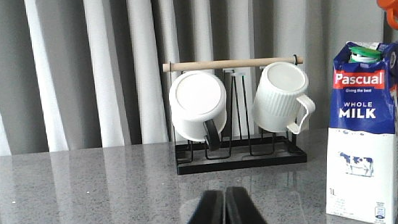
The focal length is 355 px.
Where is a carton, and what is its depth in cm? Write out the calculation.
Location: (365, 135)
Endpoints: (364, 221), (366, 44)
Span in pixels = sqrt((366 - 364)^2 + (221 - 44)^2) = 177 px
Physical span ≈ 20.6 cm
Depth = focal length * physical span / span in pixels = 355 * 20.6 / 177 = 41.3 cm
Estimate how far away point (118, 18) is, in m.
0.75
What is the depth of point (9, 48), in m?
0.71
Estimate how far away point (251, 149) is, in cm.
69.1
